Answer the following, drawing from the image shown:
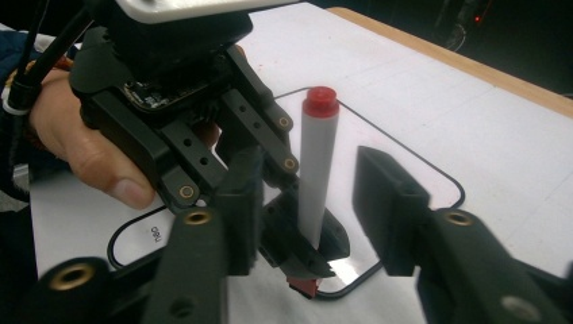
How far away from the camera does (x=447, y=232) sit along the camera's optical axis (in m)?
0.064

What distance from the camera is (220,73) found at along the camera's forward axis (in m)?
0.141

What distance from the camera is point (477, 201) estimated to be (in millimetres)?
234

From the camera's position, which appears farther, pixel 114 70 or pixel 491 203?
pixel 491 203

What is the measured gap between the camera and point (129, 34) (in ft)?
0.360

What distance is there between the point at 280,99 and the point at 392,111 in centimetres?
12.5

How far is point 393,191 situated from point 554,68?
67.95 inches

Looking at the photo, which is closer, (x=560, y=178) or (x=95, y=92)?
(x=95, y=92)

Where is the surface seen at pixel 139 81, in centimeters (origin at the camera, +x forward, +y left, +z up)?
(12.4, 6.2, 3.4)

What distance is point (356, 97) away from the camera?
34.1 cm

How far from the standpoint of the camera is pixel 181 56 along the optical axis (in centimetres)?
11.3

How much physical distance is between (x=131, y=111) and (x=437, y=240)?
0.398 ft

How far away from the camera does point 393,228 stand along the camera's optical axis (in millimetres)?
78

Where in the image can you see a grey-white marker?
(318,182)

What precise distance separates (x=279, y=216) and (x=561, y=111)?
1.379 ft

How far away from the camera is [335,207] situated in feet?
0.723

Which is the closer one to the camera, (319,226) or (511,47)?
(319,226)

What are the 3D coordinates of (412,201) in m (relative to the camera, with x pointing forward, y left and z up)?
(0.074, -0.032, -0.010)
